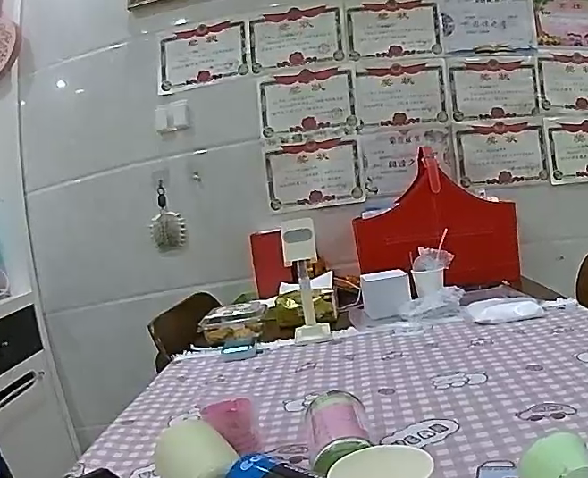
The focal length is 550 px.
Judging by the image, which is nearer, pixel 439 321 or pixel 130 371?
pixel 439 321

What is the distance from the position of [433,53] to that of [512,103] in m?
0.274

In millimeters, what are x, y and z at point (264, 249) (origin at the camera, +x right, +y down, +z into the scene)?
(-76, 26, 1450)

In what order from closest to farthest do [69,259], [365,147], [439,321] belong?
[439,321] < [365,147] < [69,259]

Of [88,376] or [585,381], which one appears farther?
[88,376]

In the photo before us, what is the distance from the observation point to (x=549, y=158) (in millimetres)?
1494

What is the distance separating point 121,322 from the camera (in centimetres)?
168.4

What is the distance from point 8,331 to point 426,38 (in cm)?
149.8

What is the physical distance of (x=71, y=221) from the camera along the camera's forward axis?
1.680 m

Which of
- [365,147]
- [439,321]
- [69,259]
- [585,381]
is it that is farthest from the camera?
[69,259]

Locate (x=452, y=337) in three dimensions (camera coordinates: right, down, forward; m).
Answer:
(0.274, 0.170, 0.918)

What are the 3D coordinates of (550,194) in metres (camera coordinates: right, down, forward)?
(0.743, -0.149, 1.500)

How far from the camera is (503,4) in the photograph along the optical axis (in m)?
1.476

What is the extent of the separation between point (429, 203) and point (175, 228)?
75.2 centimetres

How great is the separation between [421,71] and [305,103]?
1.119ft

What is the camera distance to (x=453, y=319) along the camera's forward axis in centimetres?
103.7

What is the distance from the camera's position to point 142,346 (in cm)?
168.1

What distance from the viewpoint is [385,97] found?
1.539 metres

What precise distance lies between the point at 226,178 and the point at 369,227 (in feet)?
1.550

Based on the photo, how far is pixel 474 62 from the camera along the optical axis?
1501 mm

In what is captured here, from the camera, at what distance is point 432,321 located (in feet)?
3.441

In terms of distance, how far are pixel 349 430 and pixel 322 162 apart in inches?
46.01

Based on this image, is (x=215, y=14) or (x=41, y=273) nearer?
(x=215, y=14)
